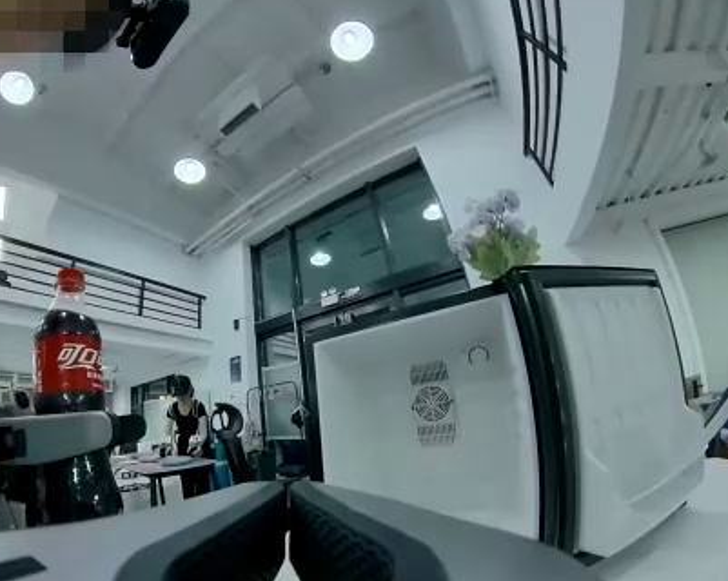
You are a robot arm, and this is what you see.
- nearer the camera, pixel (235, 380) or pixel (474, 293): Pixel (474, 293).
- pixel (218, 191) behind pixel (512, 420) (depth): 3.7 m.
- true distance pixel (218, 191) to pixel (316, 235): 1.8 m.
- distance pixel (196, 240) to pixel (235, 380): 2.8 m.
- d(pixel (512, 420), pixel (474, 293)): 0.3 m.
